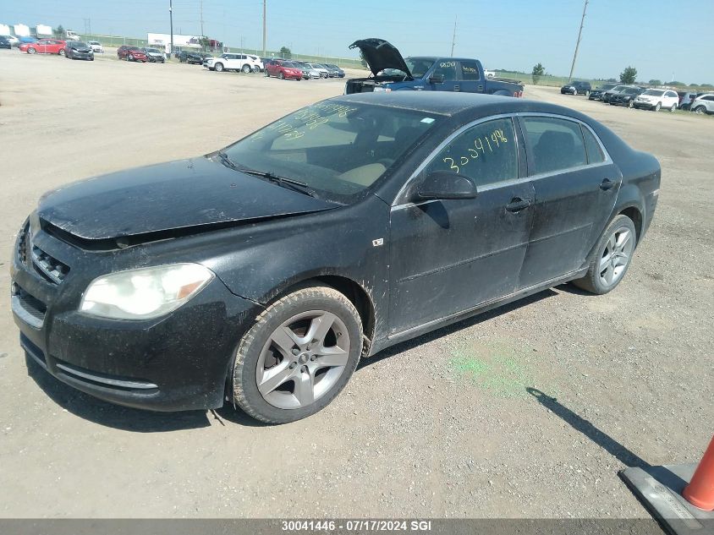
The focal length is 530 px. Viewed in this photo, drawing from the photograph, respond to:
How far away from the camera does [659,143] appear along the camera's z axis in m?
17.1

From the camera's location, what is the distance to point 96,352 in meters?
2.41

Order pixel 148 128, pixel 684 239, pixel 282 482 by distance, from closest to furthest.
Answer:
pixel 282 482 → pixel 684 239 → pixel 148 128

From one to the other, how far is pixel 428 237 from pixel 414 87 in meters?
12.6

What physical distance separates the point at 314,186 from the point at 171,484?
1.79 metres

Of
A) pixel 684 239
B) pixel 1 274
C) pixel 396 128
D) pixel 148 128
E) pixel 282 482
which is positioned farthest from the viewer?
pixel 148 128

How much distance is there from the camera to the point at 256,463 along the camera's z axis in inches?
104

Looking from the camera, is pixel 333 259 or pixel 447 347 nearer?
pixel 333 259

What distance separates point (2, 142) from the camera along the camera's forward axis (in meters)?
9.91

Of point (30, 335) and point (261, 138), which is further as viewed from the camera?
point (261, 138)

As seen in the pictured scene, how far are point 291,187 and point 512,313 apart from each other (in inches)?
91.8

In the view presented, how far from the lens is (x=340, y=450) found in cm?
276

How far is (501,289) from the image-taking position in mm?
3835

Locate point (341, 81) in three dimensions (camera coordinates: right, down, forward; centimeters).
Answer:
(-139, -1651, 4669)

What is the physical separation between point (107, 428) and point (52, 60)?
47.4m

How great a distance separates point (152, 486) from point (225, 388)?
1.78 ft

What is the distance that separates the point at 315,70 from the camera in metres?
49.1

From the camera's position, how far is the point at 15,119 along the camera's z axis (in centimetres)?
1268

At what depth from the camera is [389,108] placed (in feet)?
12.5

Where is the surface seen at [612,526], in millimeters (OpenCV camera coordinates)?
(1181, 1194, 2427)

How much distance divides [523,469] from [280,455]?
4.13 feet

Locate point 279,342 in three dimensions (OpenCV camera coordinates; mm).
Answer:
(-399, 388, 2715)

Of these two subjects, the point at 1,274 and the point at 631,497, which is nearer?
the point at 631,497
